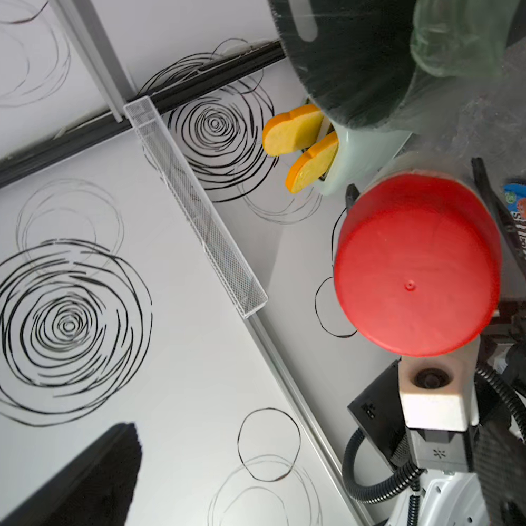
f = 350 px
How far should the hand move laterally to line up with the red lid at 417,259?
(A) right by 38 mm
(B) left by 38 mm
(A)
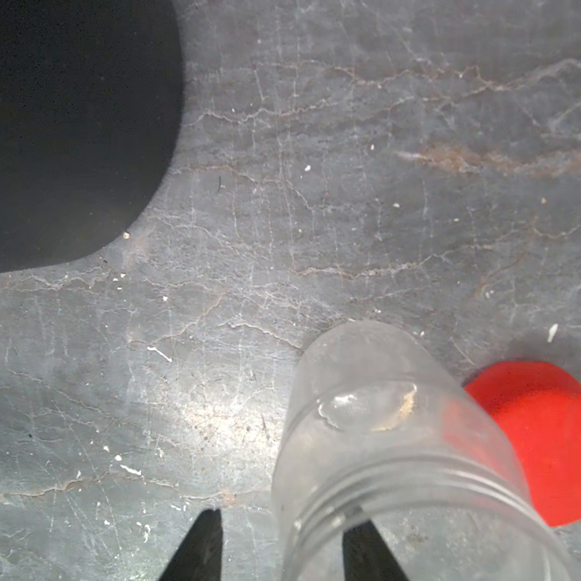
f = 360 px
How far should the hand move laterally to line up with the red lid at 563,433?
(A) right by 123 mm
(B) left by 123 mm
(A)
